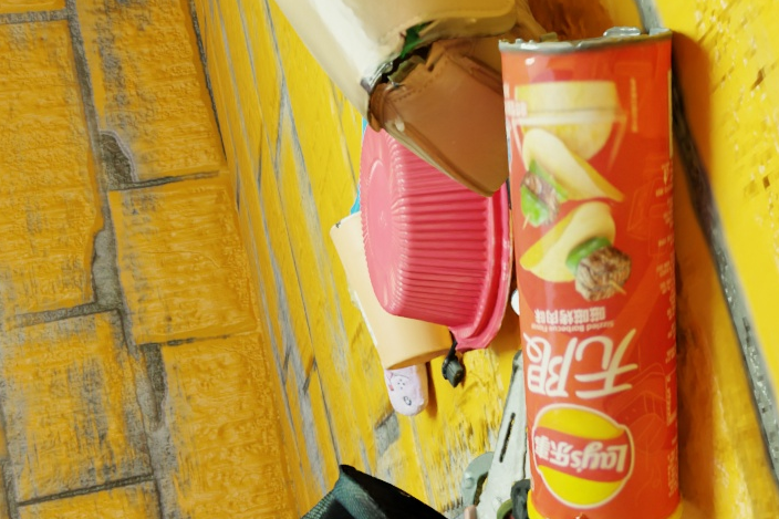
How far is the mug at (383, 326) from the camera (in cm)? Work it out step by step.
Opposite edges: (355, 213), (420, 363)
Physical size ≈ 13.3 cm
Apparent size = √((420 - 355)² + (363 - 213)²) = 163 px
Focal length ≈ 1020 px
Depth = focal length × physical size / apparent size = 1020 × 13.3 / 163 = 83.2 cm
